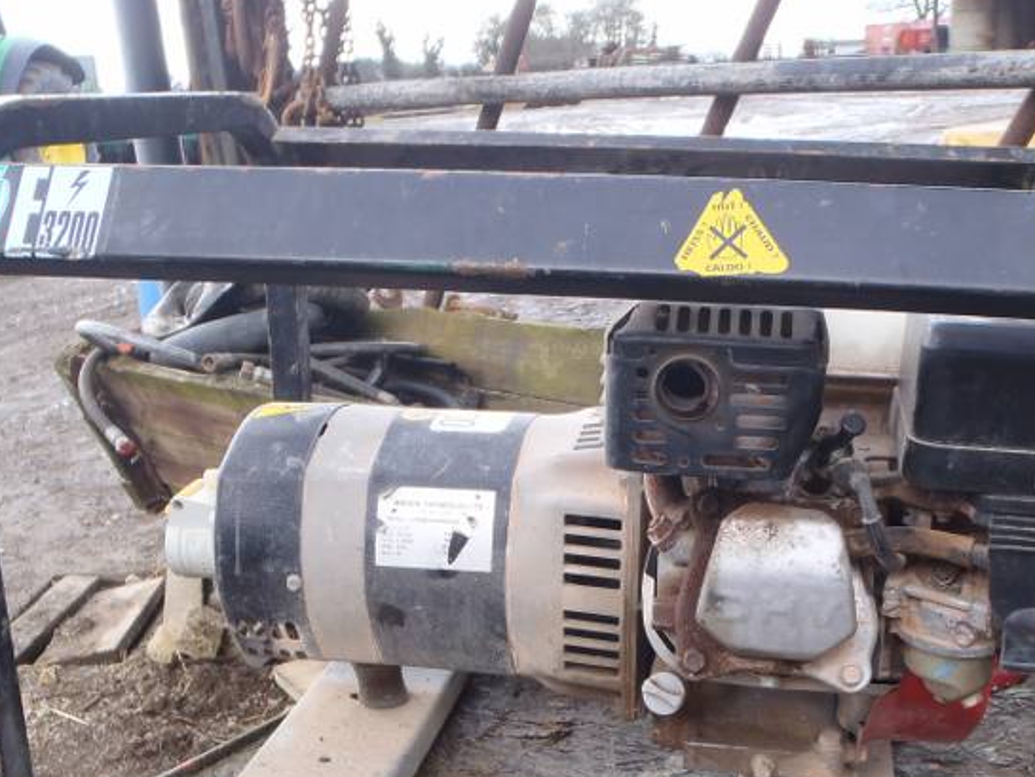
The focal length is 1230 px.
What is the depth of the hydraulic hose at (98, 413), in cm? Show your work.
Endpoints: (91, 349), (130, 460)
True size ≈ 14.0 cm
Apparent size = sqrt((130 - 91)^2 + (460 - 349)^2) = 118 px
Depth = focal length * true size / apparent size = 1230 * 14.0 / 118 = 145.9 cm
